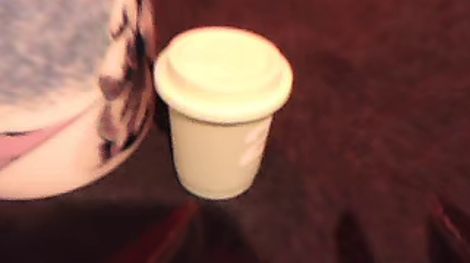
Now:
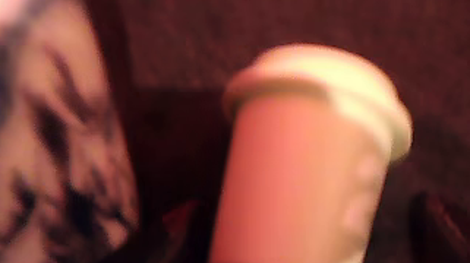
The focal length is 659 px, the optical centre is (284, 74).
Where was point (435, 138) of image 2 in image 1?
[335, 66]
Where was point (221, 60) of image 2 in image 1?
[208, 21]
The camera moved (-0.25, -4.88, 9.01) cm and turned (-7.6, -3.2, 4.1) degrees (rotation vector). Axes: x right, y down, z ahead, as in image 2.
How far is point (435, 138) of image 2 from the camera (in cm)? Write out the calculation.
Match in image 1: (335, 66)
Lens distortion: small
Without the rotation = (335, 66) rotated by (7.6, 3.2, -4.1) degrees = (369, -27)
Disparity in y = -27 - 138 = -165 px
Pixels from centre = -27 - 74 = -101 px
Depth = (focal length * move down - pixels from centre * move ahead) / disparity = (659 * (-4.88) - (-101) * 9.01) / (-165) = (-3215.92 - (-910.01)) / (-165) = -2305.91 / (-165) = 14.0 cm
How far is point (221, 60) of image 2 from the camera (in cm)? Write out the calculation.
Match in image 1: (208, 21)
Lens distortion: small
Without the rotation = (208, 21) rotated by (7.6, 3.2, -4.1) degrees = (237, -64)
Disparity in y = -64 - 60 = -124 px
Pixels from centre = -64 - 74 = -138 px
Depth = (focal length * move down - pixels from centre * move ahead) / disparity = (659 * (-4.88) - (-138) * 9.01) / (-124) = (-3215.92 - (-1243.38)) / (-124) = -1972.54 / (-124) = 15.9 cm
